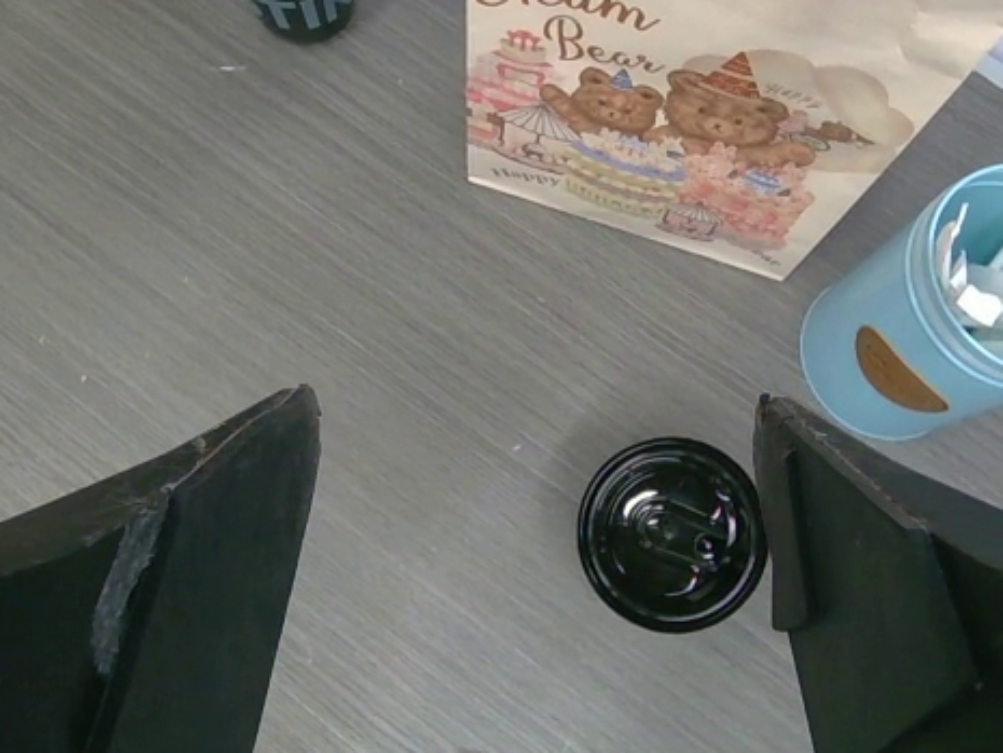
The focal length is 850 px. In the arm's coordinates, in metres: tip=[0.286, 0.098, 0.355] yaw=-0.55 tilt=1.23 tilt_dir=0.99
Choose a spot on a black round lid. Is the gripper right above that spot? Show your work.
Black round lid: at (671, 542)
Where the gripper would land: (485, 558)
Error right in the image ≈ 0.089 m
Error up in the image ≈ 0.003 m
Image right, in the arm's axes = (cos(yaw), sin(yaw)) = (cos(-0.55), sin(-0.55)) = (0.853, -0.523)
Image up, in the arm's axes = (-sin(yaw), cos(yaw)) = (0.523, 0.853)
Move = error right · image right + error up · image up = 0.089 · (0.853, -0.523) + 0.003 · (0.523, 0.853) = (0.077, -0.044) m
Goal = tip + move = (0.286, 0.098) + (0.077, -0.044) = (0.363, 0.054) m
Distance to move = √(0.077² + (-0.044)²) = 0.089 m
Lined up (within 0.02 m)? 0.089 ≥ 0.02, so no
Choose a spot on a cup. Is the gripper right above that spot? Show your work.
Cup: at (894, 367)
Where the gripper would land: (485, 558)
Error right in the image ≈ 0.200 m
Error up in the image ≈ 0.087 m
Image right, in the arm's axes = (cos(yaw), sin(yaw)) = (cos(-0.55), sin(-0.55)) = (0.853, -0.523)
Image up, in the arm's axes = (-sin(yaw), cos(yaw)) = (0.523, 0.853)
Move = error right · image right + error up · image up = 0.200 · (0.853, -0.523) + 0.087 · (0.523, 0.853) = (0.216, -0.030) m
Goal = tip + move = (0.286, 0.098) + (0.216, -0.030) = (0.502, 0.068) m
Distance to move = √(0.216² + (-0.030)²) = 0.218 m
Lined up (within 0.02 m)? 0.218 ≥ 0.02, so no
